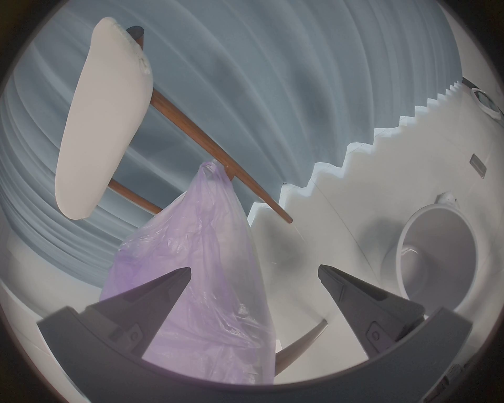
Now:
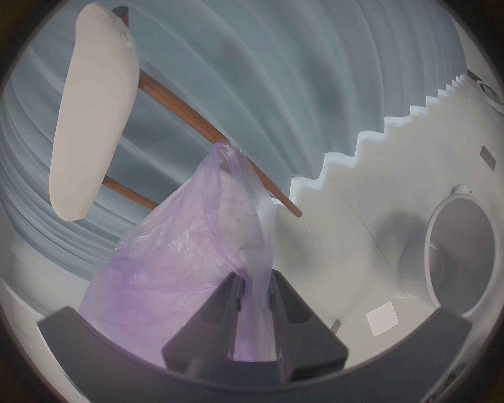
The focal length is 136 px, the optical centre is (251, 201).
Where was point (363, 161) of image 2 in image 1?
[351, 170]
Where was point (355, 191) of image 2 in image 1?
[342, 199]
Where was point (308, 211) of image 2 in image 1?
[298, 217]
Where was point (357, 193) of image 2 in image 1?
[344, 200]
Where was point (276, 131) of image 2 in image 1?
[268, 144]
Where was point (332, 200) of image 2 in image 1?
[320, 206]
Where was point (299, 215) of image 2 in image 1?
[290, 221]
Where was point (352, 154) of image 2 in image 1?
[340, 165]
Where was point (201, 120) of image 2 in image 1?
[200, 139]
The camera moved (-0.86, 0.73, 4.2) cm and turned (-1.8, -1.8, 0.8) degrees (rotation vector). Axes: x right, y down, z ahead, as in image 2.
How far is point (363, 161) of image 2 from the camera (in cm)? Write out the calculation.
Match in image 1: (351, 170)
Lens distortion: too large to triangulate
Depth by eye ≈ 48.0 cm
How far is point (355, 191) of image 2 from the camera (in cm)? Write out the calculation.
Match in image 1: (342, 199)
Lens distortion: too large to triangulate
Depth by eye ≈ 45.5 cm
